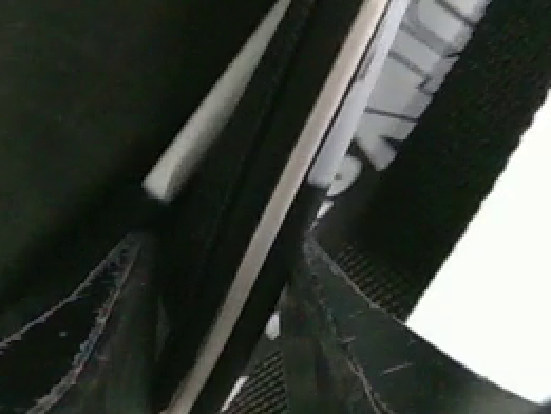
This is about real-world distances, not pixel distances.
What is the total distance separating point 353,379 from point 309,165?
57 mm

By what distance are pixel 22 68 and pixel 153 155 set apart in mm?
29

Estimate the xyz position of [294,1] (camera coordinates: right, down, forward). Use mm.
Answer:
(3, -34, 135)

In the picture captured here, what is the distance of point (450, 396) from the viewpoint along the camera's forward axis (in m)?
0.080

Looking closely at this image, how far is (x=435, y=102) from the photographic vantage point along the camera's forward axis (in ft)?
0.563

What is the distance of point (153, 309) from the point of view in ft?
0.436

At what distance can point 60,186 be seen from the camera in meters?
0.148

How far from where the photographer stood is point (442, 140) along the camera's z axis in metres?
0.171

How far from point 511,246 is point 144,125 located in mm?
128

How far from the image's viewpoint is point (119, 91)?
14.2 centimetres

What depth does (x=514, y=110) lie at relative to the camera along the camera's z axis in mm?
167

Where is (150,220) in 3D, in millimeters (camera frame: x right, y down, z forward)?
(-23, 2, 152)

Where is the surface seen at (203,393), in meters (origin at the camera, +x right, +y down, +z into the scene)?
(-0.013, 0.032, 0.145)

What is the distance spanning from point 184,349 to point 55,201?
3.6 centimetres

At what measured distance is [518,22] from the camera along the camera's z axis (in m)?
0.166

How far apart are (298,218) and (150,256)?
26 mm

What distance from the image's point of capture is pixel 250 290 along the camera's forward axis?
0.142m
